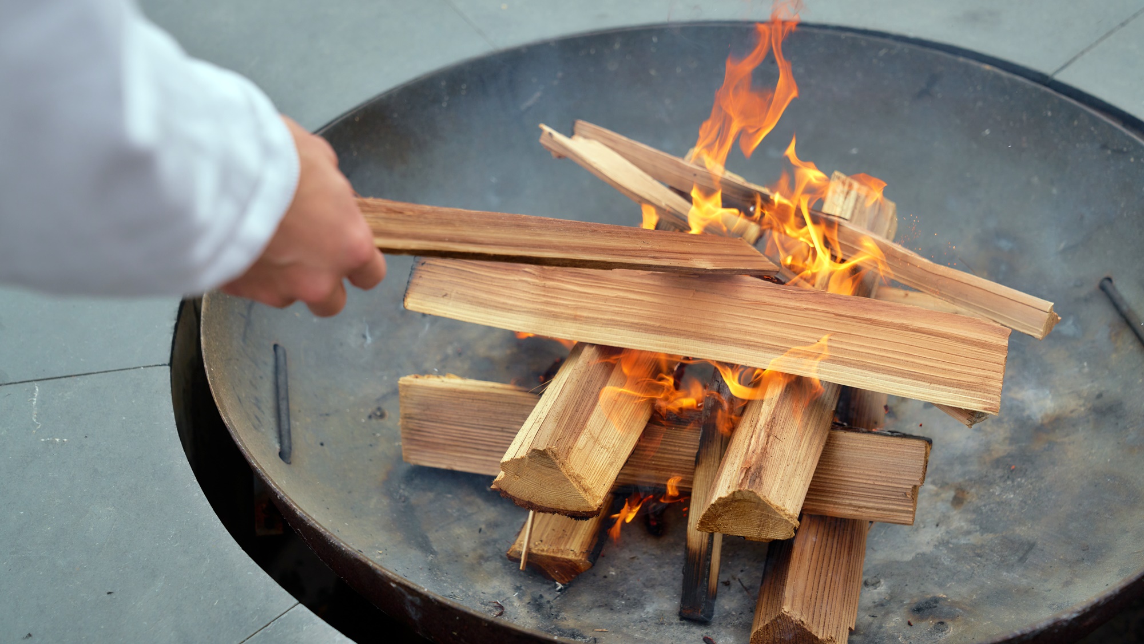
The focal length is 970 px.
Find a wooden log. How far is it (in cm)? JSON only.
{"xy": [730, 323], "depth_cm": 51.6}
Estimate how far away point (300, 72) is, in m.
0.763
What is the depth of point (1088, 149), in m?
0.649
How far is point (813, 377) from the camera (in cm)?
50.2
